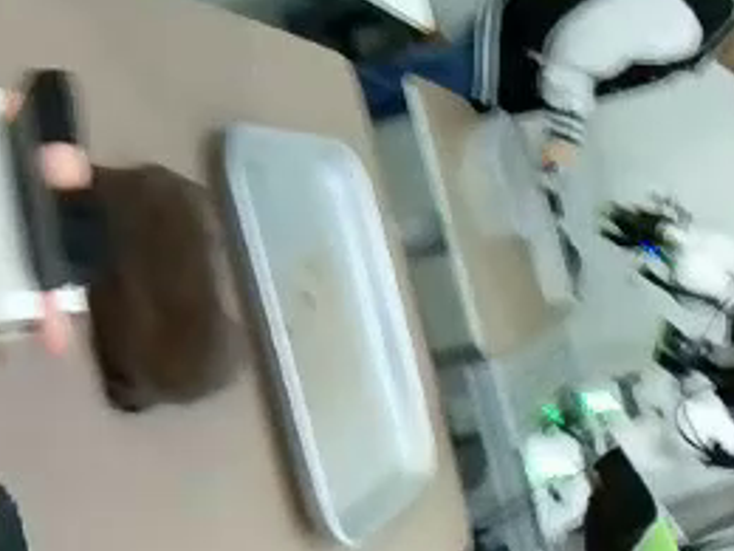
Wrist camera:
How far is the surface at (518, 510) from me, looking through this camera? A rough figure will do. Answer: ~2.06 m.
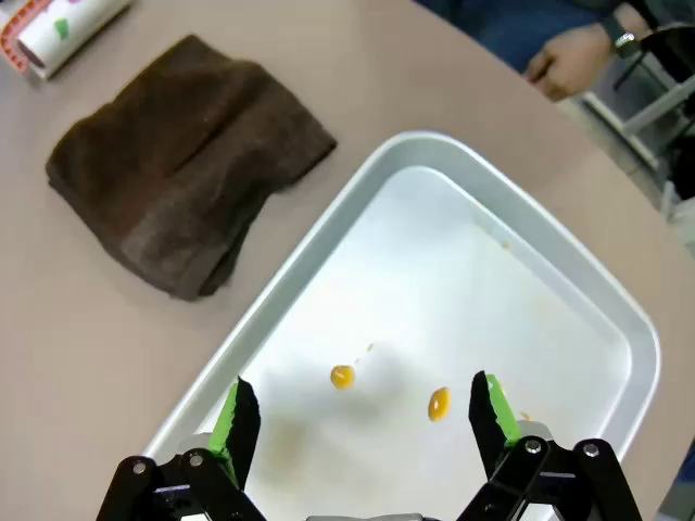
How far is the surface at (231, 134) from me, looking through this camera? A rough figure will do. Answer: ~0.24 m.
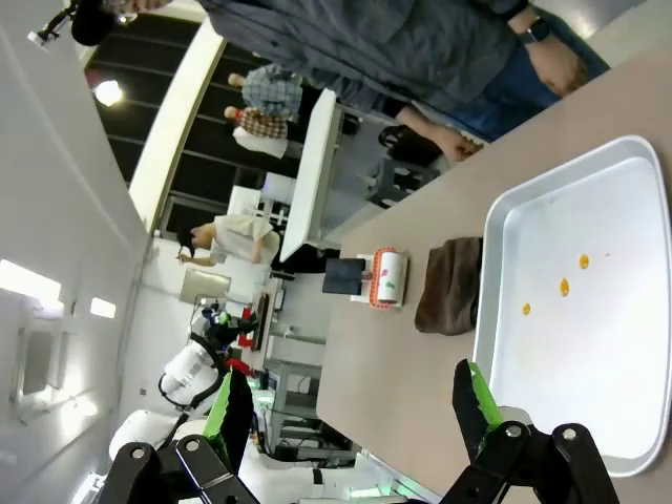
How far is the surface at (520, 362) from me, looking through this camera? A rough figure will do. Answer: ~0.45 m.
